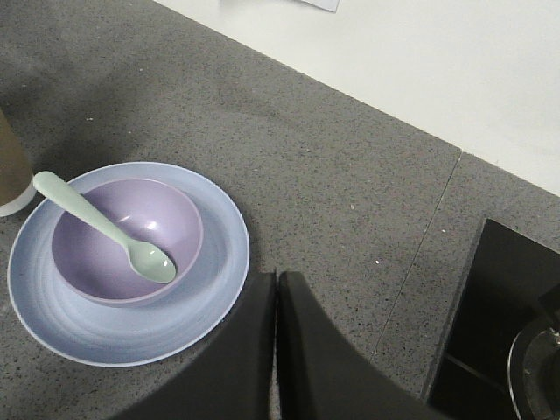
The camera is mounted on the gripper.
Which sits in front relative to the camera, the spot at pixel (180,24) or the spot at pixel (146,253)?
spot at pixel (146,253)
Which sits in front relative to the camera, the spot at pixel (92,181) or the spot at pixel (414,159)?
spot at pixel (92,181)
Could you estimate how far the spot at pixel (143,139) is from the camera, in cm? Number only.
54.7
Is the spot at pixel (514,226) less than 35 cm from the camera?
no
In this picture, how far from the camera is the spot at pixel (83,102), in cm? Number only.
57.1
What is the true 3D distance from the spot at pixel (514,226) to the spot at pixel (414,159), in cm? Number only.
14.8
Estimate the distance that separates the spot at pixel (143,139) and the spot at pixel (83,102). Answer in cm. Number only.
10.3
